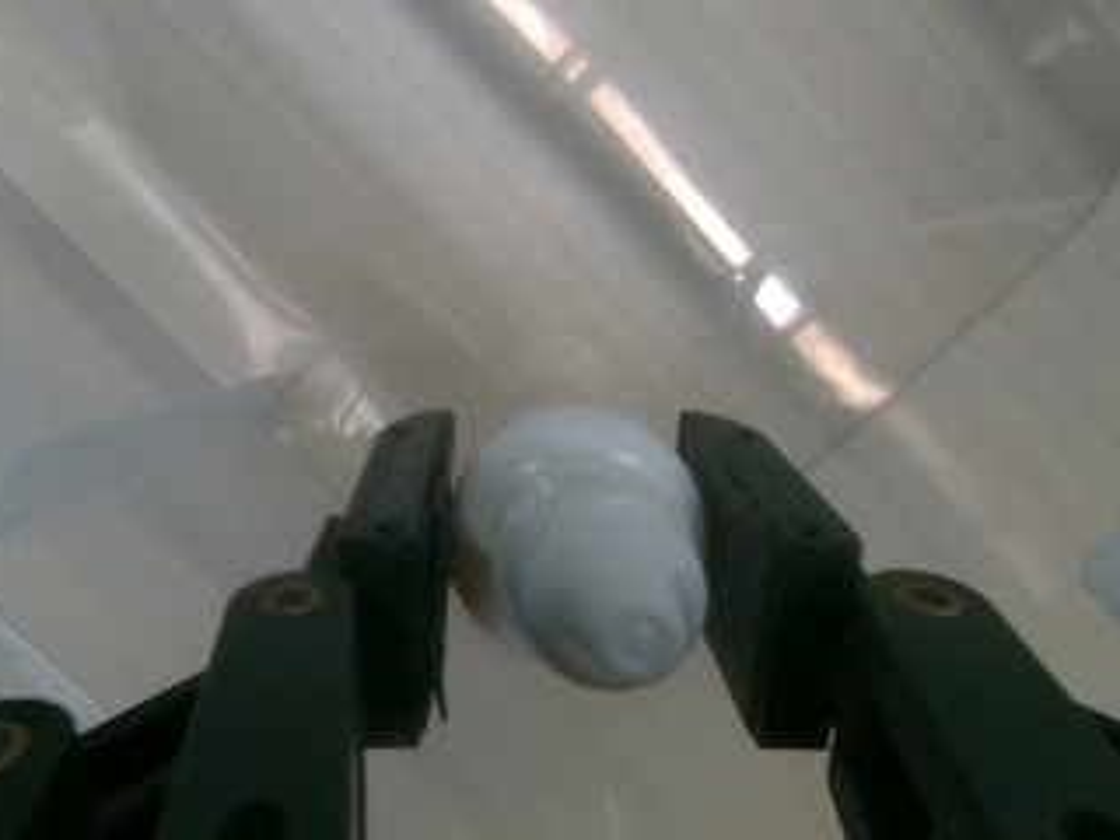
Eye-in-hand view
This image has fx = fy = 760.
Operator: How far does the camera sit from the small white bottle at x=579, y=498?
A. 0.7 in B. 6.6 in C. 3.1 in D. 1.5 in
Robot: C. 3.1 in
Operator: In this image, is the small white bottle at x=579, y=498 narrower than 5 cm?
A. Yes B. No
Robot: A. Yes
